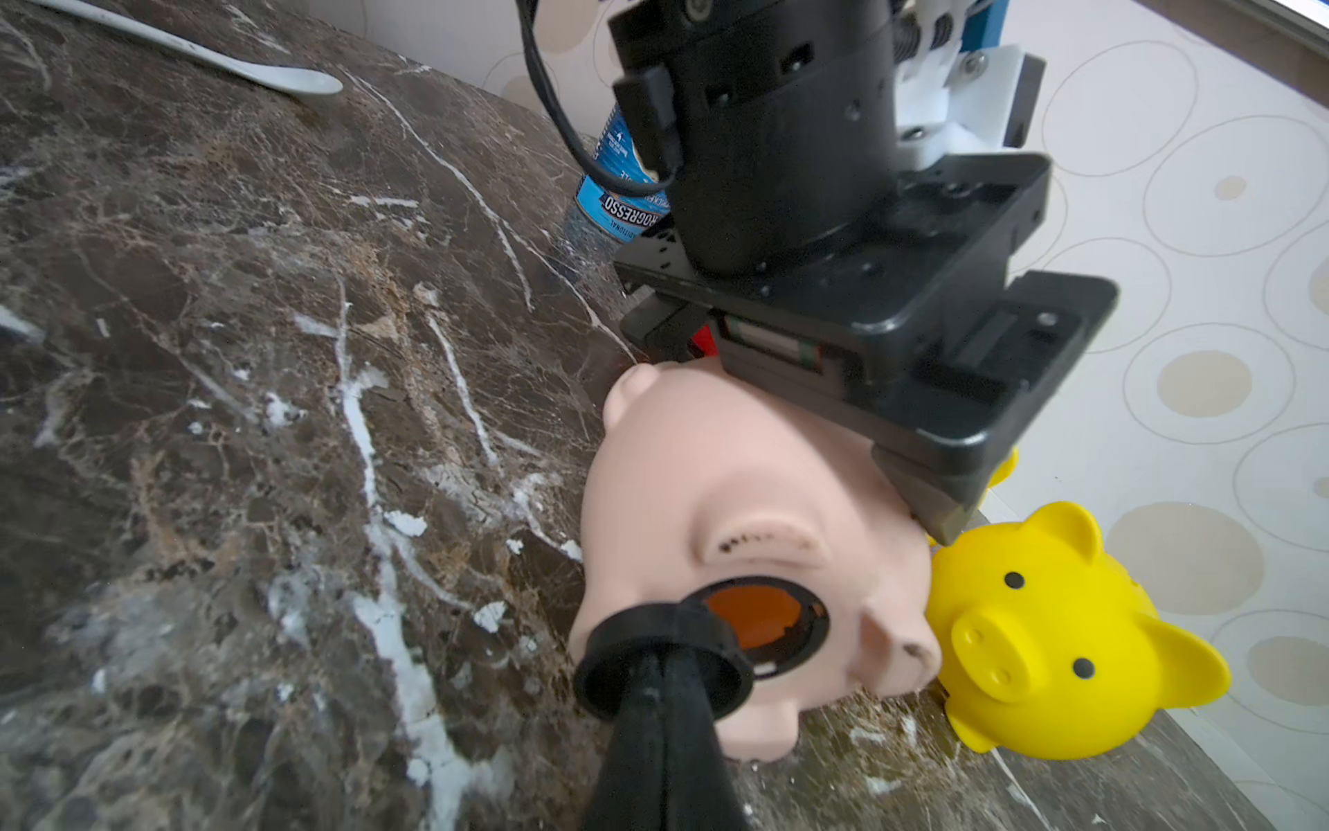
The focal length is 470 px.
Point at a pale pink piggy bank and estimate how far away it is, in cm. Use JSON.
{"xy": [745, 509], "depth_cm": 10.1}
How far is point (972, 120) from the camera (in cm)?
14.4
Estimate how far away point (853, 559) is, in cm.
11.2
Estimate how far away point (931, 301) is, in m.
0.089
